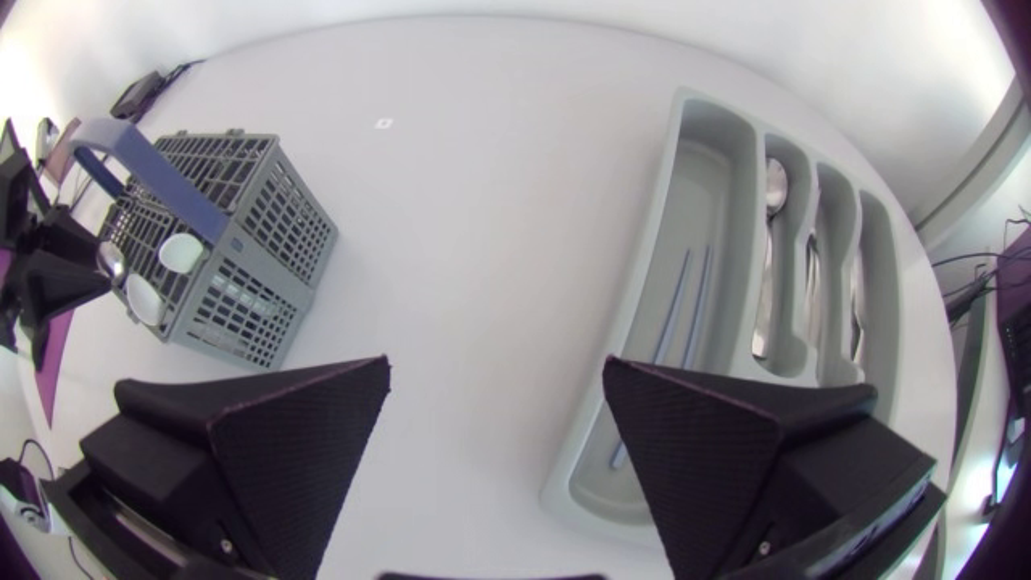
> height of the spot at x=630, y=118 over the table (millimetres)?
0
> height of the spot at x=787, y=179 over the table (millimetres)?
27
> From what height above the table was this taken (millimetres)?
250
